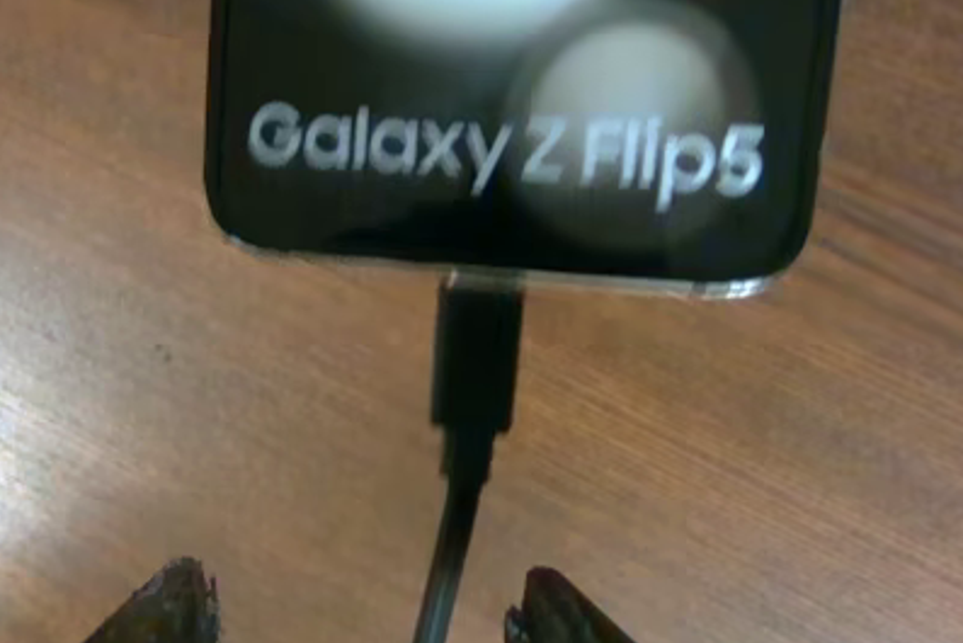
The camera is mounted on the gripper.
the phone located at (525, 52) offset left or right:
right: 2cm
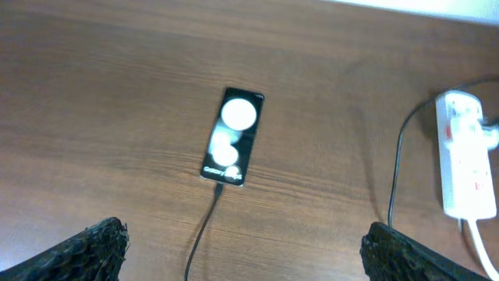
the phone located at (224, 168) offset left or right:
left: 4cm
